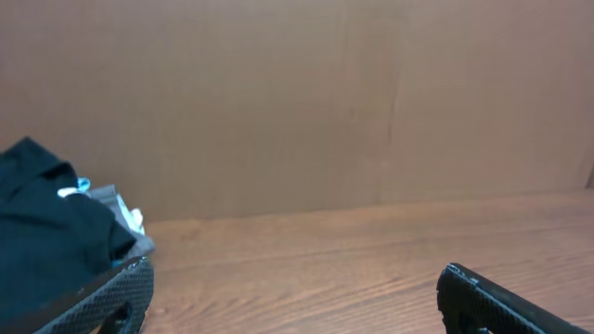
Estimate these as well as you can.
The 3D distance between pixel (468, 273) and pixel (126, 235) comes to 42.6 cm.
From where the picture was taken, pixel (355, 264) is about 53.2 cm away.
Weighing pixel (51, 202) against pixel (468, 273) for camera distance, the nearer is pixel (468, 273).
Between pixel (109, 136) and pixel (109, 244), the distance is 26.4 cm.
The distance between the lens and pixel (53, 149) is 54.7 cm.
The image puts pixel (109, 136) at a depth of 55.8 cm.
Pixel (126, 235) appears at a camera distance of 40.1 cm.
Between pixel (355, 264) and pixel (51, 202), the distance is 46.4 cm.
